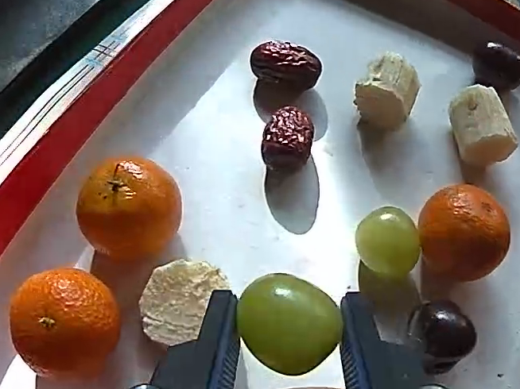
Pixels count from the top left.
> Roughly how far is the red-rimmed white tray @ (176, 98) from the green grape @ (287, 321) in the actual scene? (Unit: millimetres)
About 133 mm
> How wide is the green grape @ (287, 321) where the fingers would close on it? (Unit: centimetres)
About 2.5 cm
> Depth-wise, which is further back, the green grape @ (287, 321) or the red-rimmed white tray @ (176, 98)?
The red-rimmed white tray
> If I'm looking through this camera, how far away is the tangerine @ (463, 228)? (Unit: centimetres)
About 16.4 cm
